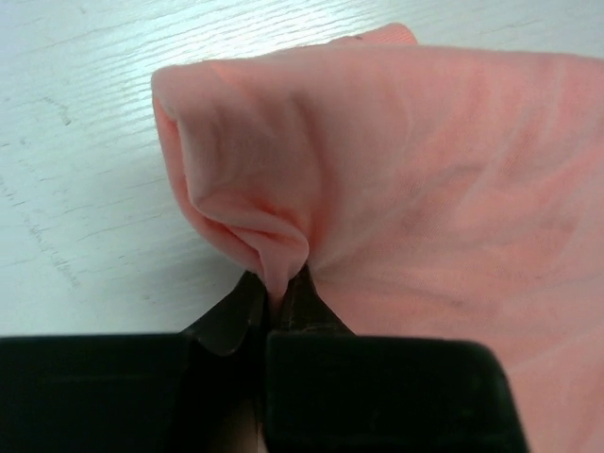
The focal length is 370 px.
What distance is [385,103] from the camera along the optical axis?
0.413 ft

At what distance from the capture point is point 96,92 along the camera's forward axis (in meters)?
0.13

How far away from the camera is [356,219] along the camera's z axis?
0.452ft

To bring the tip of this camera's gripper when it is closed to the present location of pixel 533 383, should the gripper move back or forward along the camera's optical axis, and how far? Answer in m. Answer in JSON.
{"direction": "forward", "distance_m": 0.024}

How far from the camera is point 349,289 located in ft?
0.49

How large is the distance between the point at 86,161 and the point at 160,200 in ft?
0.10

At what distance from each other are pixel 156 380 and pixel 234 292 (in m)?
0.07

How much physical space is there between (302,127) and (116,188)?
2.95 inches

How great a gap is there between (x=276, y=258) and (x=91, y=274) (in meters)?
0.08

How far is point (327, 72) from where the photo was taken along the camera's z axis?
0.398ft

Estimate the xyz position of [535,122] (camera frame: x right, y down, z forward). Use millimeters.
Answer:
(89, -40, 135)

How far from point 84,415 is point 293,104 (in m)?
0.11

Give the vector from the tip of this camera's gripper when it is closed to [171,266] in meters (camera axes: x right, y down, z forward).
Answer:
(-0.045, -0.002, 0.002)

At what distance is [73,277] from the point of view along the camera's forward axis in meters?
0.15

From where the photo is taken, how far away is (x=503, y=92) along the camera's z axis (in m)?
0.13

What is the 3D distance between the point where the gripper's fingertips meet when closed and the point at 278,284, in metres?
0.03

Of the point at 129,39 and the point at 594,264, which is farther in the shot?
the point at 594,264

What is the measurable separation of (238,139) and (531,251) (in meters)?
0.13

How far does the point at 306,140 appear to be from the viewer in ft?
0.41

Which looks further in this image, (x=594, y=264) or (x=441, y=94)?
(x=594, y=264)

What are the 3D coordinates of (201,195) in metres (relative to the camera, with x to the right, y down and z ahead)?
(-0.032, -0.012, 0.125)

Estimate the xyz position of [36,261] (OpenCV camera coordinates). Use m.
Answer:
(-0.102, 0.013, 0.145)

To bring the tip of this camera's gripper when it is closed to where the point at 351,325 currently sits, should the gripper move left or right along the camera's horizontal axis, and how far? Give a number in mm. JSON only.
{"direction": "right", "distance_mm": 29}

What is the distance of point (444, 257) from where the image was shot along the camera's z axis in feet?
0.49
